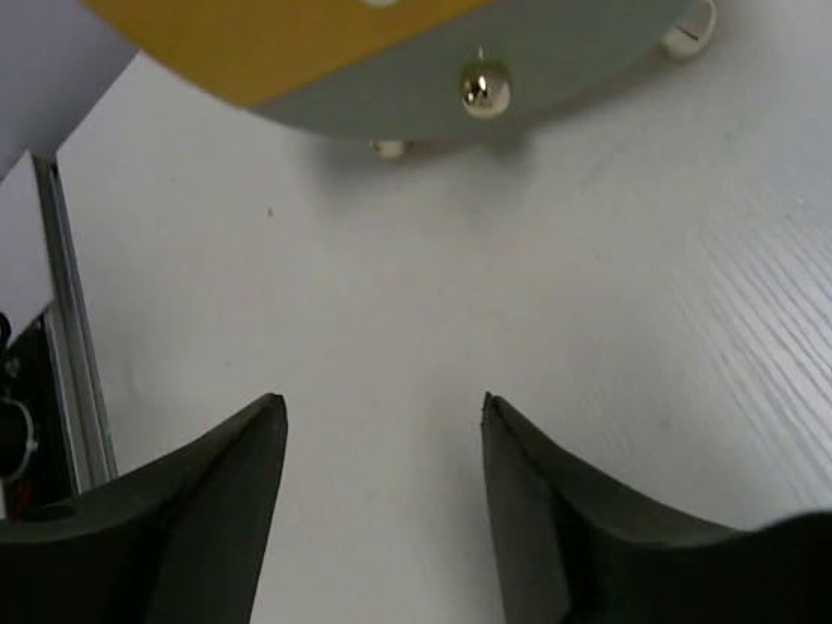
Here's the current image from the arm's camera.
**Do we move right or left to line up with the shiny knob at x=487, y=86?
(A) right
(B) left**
A

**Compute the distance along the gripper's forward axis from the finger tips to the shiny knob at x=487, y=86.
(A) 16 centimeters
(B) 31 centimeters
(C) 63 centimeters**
A

